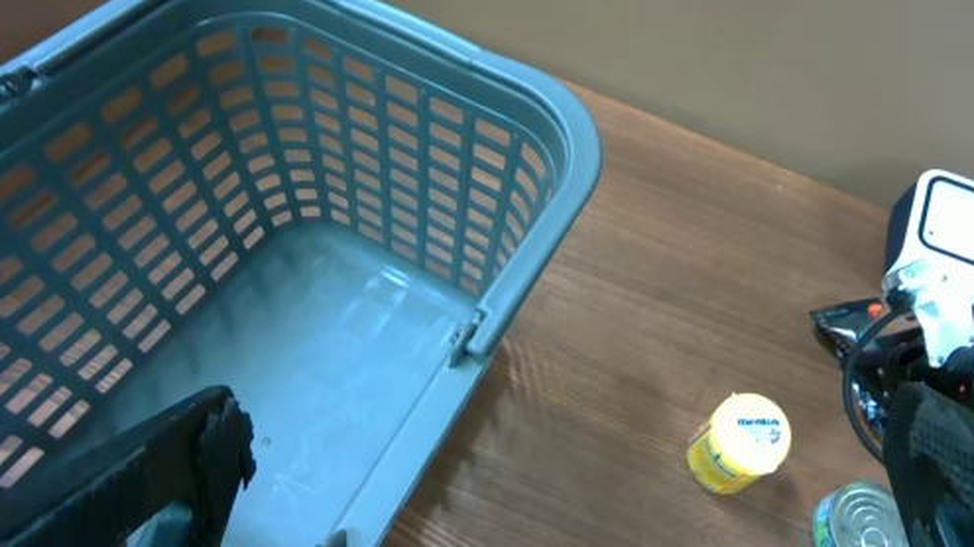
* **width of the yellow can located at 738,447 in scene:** 53 mm
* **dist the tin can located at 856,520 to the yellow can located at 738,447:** 128 mm
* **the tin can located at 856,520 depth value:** 493 mm
